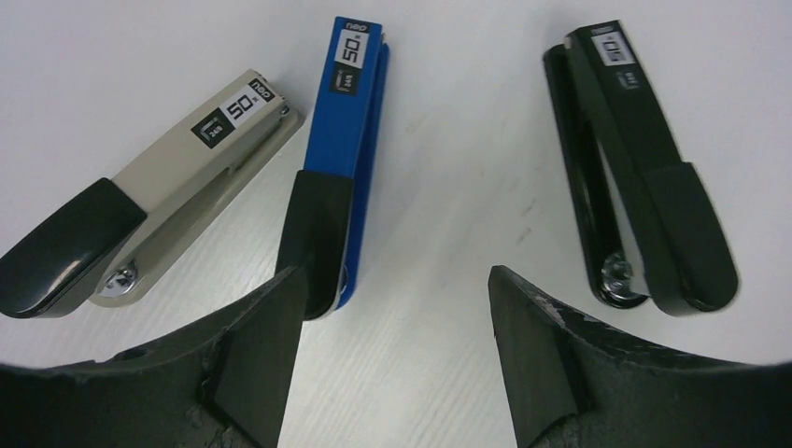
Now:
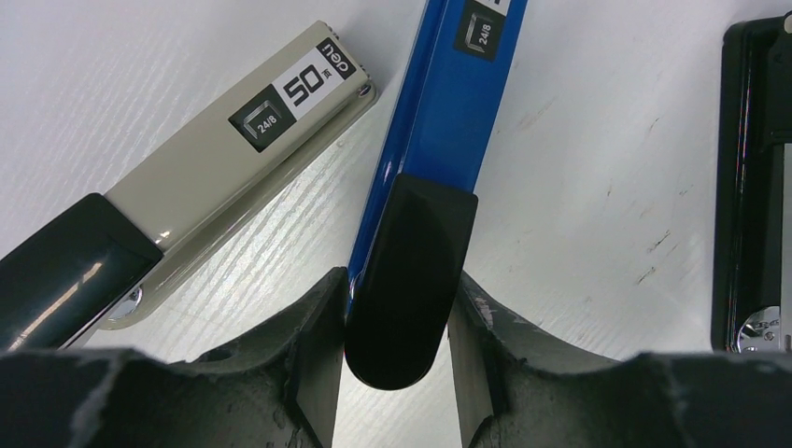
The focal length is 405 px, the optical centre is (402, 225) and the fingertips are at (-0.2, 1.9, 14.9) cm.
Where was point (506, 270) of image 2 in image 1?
[412, 241]
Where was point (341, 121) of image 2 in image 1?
[277, 136]
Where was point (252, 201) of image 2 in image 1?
[217, 198]
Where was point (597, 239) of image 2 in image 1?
[479, 210]
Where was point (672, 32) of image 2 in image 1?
[506, 59]
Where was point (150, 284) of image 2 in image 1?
[144, 266]
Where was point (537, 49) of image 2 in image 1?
[408, 79]
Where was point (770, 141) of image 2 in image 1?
[584, 120]
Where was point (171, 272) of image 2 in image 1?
[158, 257]
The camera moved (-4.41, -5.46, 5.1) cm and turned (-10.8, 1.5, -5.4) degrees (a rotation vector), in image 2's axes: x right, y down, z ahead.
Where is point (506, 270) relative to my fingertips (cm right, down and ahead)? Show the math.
Match in image 1: (412, 241)
Lens distortion: small
With the camera's turn undone = (412, 241) rotated by (10.8, -1.5, 5.4) degrees = (403, 165)
Disparity in y = 165 - 270 = -105 px
Pixels from centre = 165 - 225 = -60 px
Depth = (focal length * move down - pixels from centre * move ahead) / disparity = (405 * (-5.46) - (-60) * 5.1) / (-105) = (-2211.3 - (-306)) / (-105) = -1905.3 / (-105) = 18.1 cm
Right of the camera = (x - centre x) * depth / focal length = (506 - 402) * 18.1 / 405 = 4.6 cm
Down from the camera = (y - centre y) * depth / focal length = (270 - 225) * 18.1 / 405 = 2.0 cm
Offset = (right, down, depth) - fingertips = (4.6, 2.0, 18.1) - (-0.2, 1.9, 14.9) = (4.8, 0.1, 3.2) cm
Between the fingers? no
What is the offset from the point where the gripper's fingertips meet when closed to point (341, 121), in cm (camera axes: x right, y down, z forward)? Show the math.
Match in image 1: (277, 136)
Lens distortion: small
With the camera's turn undone = (277, 136) rotated by (10.8, -1.5, 5.4) degrees = (270, 37)
Disparity in y = 37 - 121 = -84 px
Pixels from centre = 37 - 225 = -188 px
Depth = (focal length * move down - pixels from centre * move ahead) / disparity = (405 * (-5.46) - (-188) * 5.1) / (-84) = (-2211.3 - (-958.8)) / (-84) = -1252.5 / (-84) = 14.9 cm
Right of the camera = (x - centre x) * depth / focal length = (341 - 402) * 14.9 / 405 = -2.2 cm
Down from the camera = (y - centre y) * depth / focal length = (121 - 225) * 14.9 / 405 = -3.8 cm
Offset = (right, down, depth) - fingertips = (-2.2, -3.8, 14.9) - (-0.2, 1.9, 14.9) = (-2.0, -5.7, 0.0) cm
Between the fingers? no
